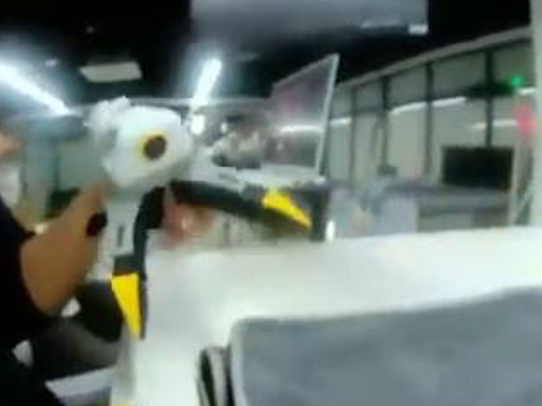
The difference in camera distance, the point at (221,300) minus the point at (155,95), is -4.55 m.
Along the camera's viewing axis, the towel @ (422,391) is 0.19 m out.
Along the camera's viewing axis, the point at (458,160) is 3.45 m out.
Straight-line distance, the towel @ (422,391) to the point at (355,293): 0.25 m.
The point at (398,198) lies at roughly 2.29 m from the camera.
